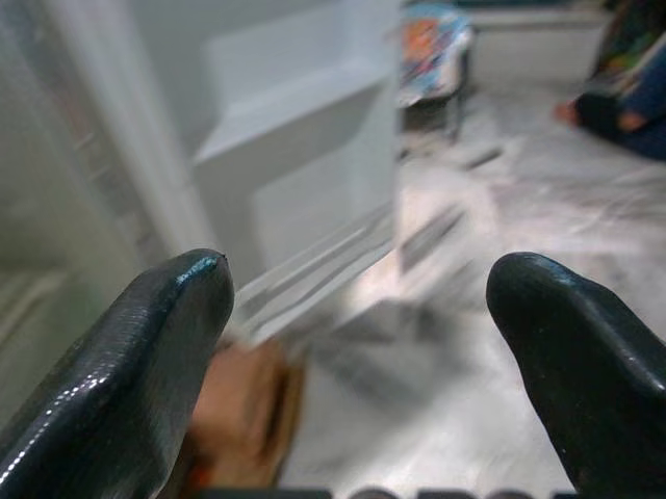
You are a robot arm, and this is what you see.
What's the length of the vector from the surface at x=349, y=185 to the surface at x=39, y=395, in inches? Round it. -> 27 in
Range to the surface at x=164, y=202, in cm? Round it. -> That's 49 cm.
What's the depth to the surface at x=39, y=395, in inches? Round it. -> Somewhere near 2 in.
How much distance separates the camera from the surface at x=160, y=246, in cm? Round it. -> Depth: 57 cm.
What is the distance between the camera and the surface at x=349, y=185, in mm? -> It's 739 mm away.
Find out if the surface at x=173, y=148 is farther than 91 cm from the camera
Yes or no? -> No.
